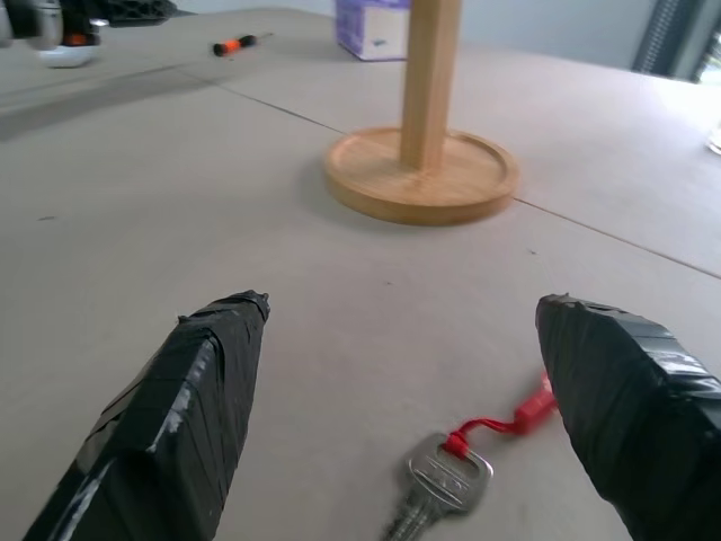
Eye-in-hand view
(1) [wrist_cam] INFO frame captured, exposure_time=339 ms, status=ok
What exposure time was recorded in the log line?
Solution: The log line recorded an exposure time of 339 ms.
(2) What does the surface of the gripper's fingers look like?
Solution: The fingers look wrapped in shiny black tape or plastic, with creases and wrinkles.
(3) What's the camera depth reading for the spot at (x=533, y=453)?
Solution: Approx. 13.8 cm
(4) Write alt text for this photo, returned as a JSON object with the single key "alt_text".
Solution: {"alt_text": "Two black gripper fingers over a pale tabletop, with a metal key on a red cord between them and a round wooden stand behind."}
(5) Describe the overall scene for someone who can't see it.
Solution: Two black gripper fingers reach in over a pale tabletop, with a silver key on a red cord lying near them. A wooden post on a round base stands further back, with a purple and white box behind it. An orange and black object lies in the far background, near some dark equipment at the upper left.
(6) How much extra distance from the camera does the spot at (x=451, y=149) have compared with the red keychain at (x=534, y=411)?
Solution: Approx. 16.3 cm
(7) Has the spot at (x=100, y=109) got more than 20 cm of space between it and the camera? Yes or no?
Solution: Yes
